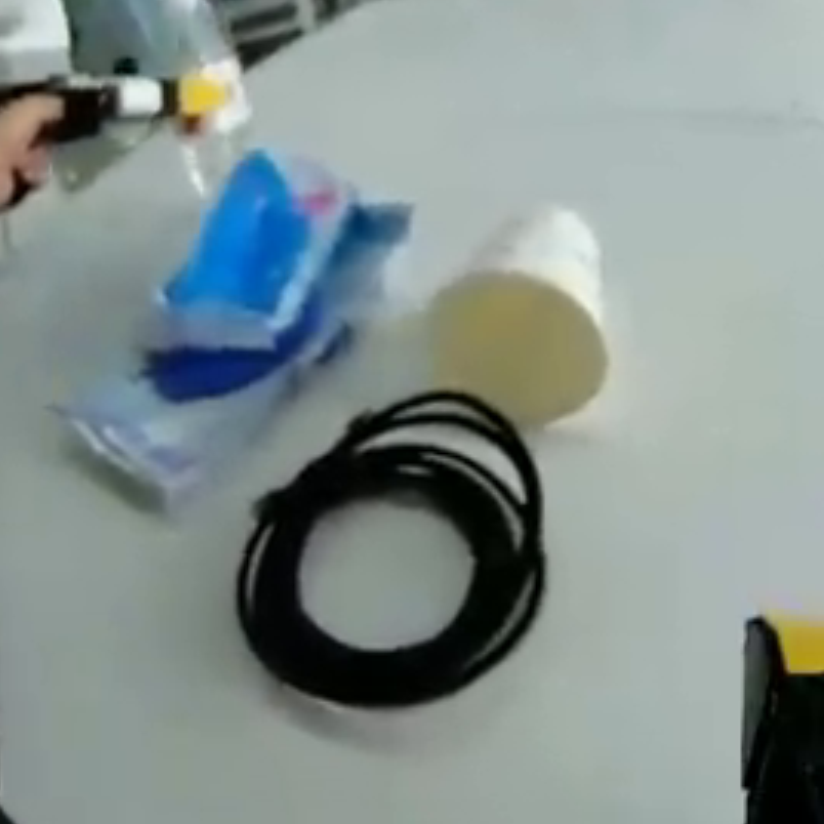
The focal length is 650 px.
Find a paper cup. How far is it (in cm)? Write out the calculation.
Pixel: (515, 327)
Endpoints: (433, 324), (602, 312)
Apparent span = √((602 − 433)² + (324 − 312)²) = 169 px
True span ≈ 6.3 cm
Distance from the camera = focal length × true span / apparent span = 650 × 6.3 / 169 = 24.2 cm
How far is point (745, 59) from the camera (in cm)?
48.8
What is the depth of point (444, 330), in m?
0.244
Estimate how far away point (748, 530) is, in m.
0.187
